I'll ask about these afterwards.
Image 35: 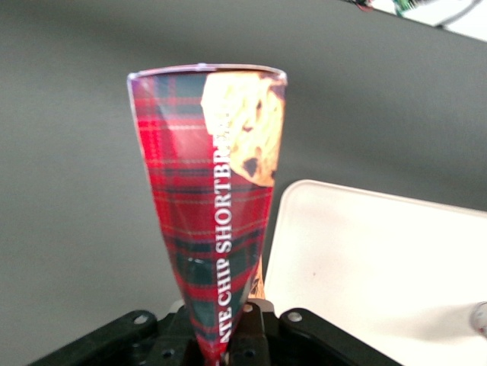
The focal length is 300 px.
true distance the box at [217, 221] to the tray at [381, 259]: 40.1 cm
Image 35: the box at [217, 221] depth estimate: 8.4 cm
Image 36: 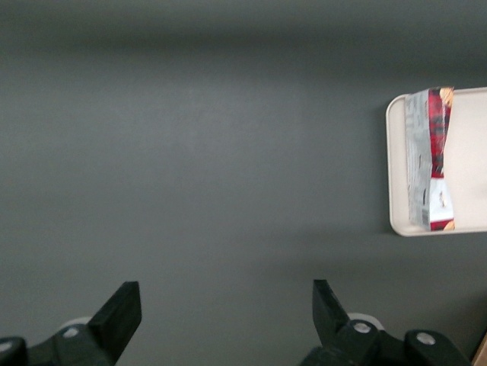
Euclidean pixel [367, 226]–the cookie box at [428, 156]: 16.6 cm
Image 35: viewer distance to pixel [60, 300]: 40.1 cm
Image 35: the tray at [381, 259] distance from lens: 41.8 cm
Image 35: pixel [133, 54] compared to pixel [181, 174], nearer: pixel [181, 174]
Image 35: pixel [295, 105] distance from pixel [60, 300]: 41.4 cm
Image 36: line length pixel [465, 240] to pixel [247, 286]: 43.7 cm
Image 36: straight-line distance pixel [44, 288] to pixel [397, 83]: 83.3 cm
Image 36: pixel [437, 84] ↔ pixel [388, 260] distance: 34.9 cm
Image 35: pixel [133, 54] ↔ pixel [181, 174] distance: 35.8 cm
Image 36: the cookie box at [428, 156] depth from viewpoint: 51.3 cm
